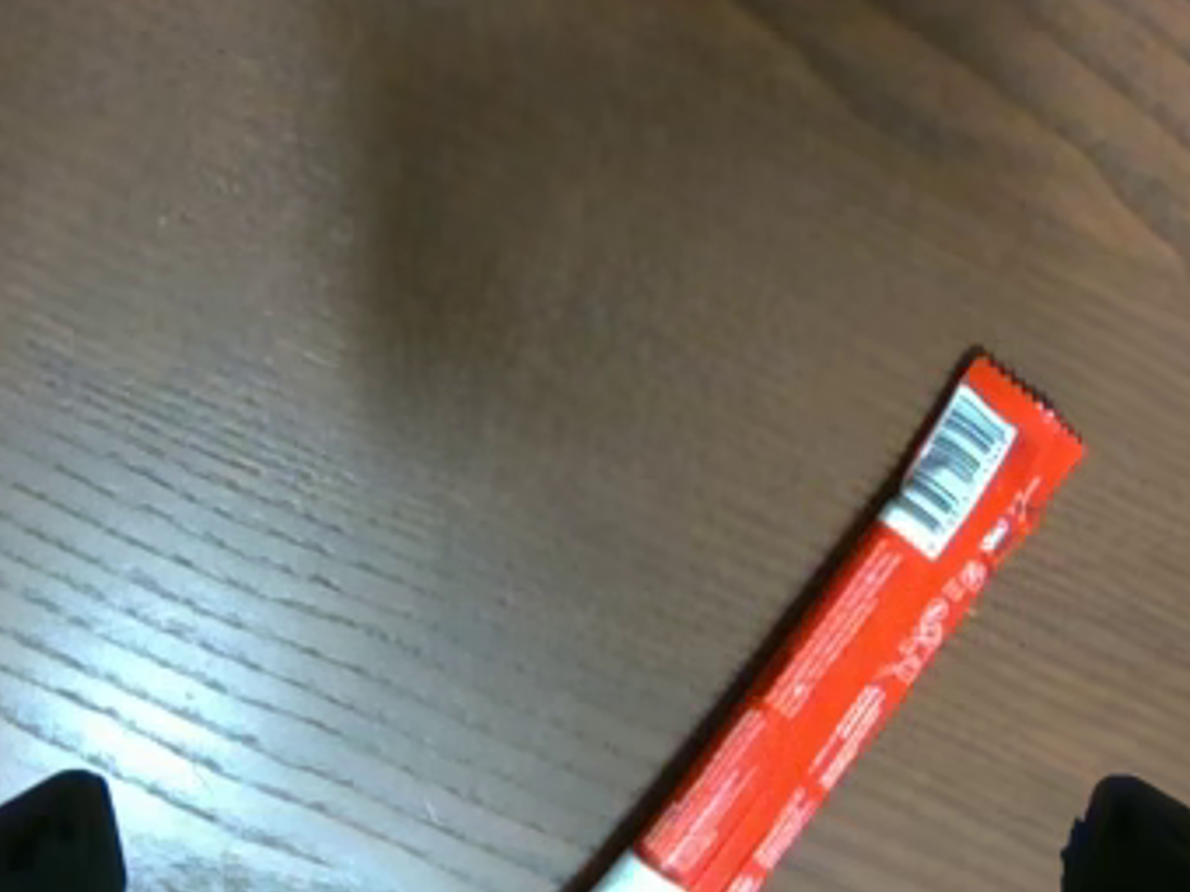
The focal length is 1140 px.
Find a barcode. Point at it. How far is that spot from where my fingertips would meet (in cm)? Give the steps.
Where the fingertips would meet: pixel (575, 842), depth ≈ 9.5 cm
Barcode: pixel (971, 439), depth ≈ 23.1 cm
Ahead = object depth - fingertip depth = 23.1 - 9.5 = 13.6 cm
Right of the fingertips ≈ 7.9 cm
Down from the fingertips ≈ -3.4 cm
Distance = sqrt(ahead^2 + right^2 + down^2) = sqrt(13.6^2 + 7.9^2 + (-3.4)^2) = 16.1 cm
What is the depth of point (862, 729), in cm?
23.5
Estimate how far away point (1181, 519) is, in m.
0.248
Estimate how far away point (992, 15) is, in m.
0.228
